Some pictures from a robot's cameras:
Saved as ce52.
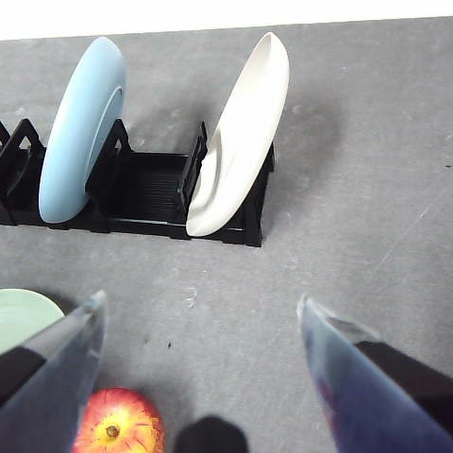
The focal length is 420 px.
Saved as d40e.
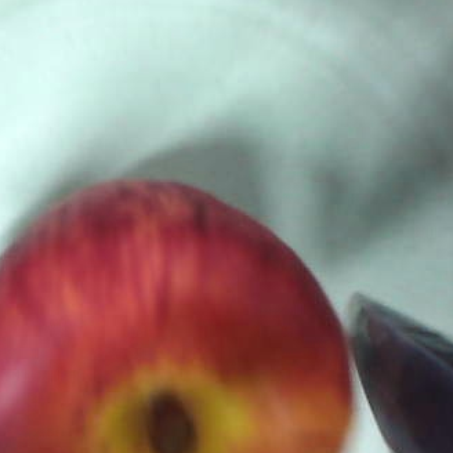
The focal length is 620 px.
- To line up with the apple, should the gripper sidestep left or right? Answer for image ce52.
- Left.
